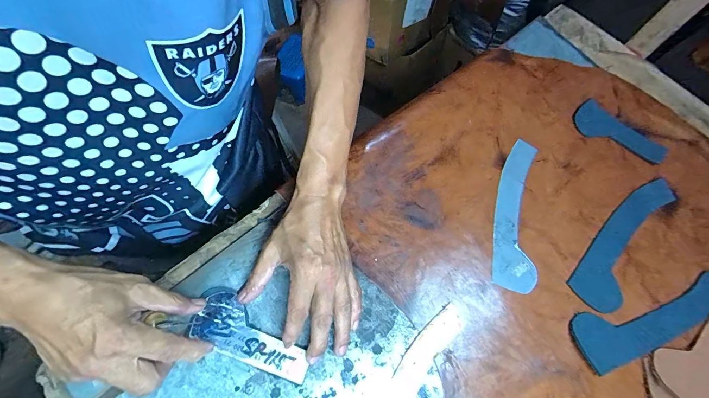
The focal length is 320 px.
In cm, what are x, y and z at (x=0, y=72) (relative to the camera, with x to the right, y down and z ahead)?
(-17.6, -6.3, 16.0)

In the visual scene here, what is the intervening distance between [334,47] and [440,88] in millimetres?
189

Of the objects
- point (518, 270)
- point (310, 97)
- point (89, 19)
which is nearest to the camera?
point (89, 19)

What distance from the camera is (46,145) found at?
0.670 ft

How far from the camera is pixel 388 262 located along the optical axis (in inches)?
14.39

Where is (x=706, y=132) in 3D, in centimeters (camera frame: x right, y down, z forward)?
(50.8, -9.7, 46.4)

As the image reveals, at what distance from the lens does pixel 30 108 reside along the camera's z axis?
0.18 metres

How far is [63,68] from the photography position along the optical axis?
0.18 m

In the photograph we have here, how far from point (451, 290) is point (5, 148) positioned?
1.259ft

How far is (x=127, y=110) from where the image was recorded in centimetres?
21.6

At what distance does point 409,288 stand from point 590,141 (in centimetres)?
33.2

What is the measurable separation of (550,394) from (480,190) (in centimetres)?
22.9

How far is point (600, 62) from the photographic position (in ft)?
1.64

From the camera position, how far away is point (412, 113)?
1.413ft

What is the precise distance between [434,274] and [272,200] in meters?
0.21

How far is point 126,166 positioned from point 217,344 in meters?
0.18

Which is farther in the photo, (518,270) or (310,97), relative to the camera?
(518,270)

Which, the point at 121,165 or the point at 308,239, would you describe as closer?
the point at 121,165

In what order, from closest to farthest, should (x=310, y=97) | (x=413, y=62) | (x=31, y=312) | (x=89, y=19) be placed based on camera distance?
(x=89, y=19)
(x=31, y=312)
(x=310, y=97)
(x=413, y=62)

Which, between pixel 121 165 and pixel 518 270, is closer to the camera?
pixel 121 165

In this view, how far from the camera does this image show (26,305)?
238 mm

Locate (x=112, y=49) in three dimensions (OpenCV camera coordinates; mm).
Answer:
(-134, -83, 178)

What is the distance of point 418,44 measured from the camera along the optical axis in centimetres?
140.7
